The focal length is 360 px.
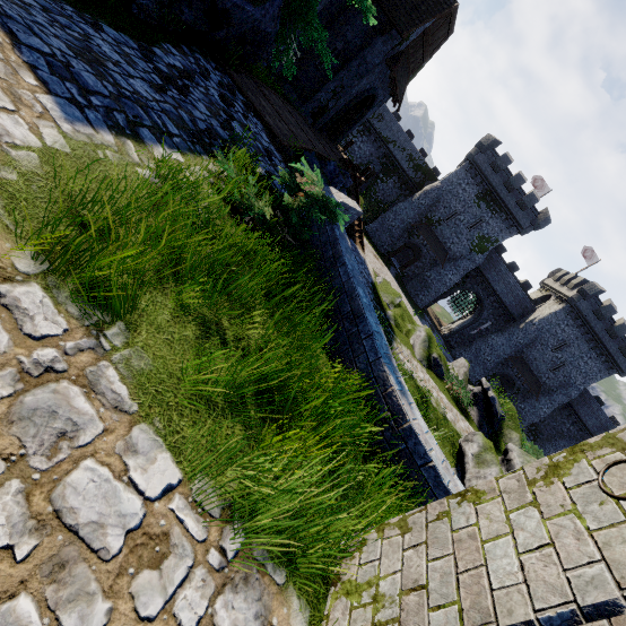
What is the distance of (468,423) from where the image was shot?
16.8 meters

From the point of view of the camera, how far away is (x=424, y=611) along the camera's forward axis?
207 cm

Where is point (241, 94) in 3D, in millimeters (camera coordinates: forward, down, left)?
(9498, -5929, 1928)

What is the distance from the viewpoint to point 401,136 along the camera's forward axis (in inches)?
1690

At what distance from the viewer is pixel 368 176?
2853cm

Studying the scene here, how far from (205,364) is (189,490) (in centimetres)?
95

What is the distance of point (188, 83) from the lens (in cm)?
677

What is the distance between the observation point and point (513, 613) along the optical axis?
1.77 meters

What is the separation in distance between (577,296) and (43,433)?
49129 mm

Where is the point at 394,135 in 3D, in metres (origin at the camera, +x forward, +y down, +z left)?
(43.08, -21.96, -10.12)

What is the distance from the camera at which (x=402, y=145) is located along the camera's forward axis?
4313 centimetres

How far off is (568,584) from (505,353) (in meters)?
47.1

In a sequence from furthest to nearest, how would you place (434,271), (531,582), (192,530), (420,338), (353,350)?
(434,271) > (420,338) > (353,350) > (192,530) > (531,582)

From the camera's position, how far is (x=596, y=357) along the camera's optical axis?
41.3 metres

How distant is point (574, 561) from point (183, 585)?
6.35 feet

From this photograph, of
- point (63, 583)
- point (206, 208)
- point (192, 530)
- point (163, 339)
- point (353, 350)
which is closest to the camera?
point (63, 583)

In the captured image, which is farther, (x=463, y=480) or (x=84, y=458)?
(x=463, y=480)

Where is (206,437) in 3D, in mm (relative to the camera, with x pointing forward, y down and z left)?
(2553, 850, 730)

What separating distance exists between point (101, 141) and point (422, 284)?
4334cm

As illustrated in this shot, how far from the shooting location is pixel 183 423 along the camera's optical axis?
2468mm

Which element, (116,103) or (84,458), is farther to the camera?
(116,103)

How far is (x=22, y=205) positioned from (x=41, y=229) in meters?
0.33

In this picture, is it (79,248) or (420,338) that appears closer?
(79,248)
